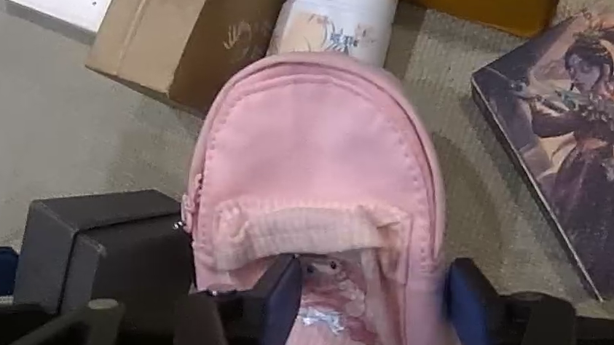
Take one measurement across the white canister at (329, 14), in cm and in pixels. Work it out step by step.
Actual span ≈ 4.1 cm
Edge pixels: (283, 5), (392, 28)
Apparent span = √((392 − 283)² + (28 − 5)²) = 111 px
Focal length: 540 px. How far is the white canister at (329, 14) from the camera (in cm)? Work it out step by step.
Depth = focal length × actual span / apparent span = 540 × 4.1 / 111 = 19.9 cm
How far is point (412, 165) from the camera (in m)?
0.130
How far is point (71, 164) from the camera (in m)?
0.228
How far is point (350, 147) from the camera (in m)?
0.132
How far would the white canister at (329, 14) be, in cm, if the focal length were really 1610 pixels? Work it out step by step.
Depth = focal length × actual span / apparent span = 1610 × 4.1 / 111 = 59.5 cm
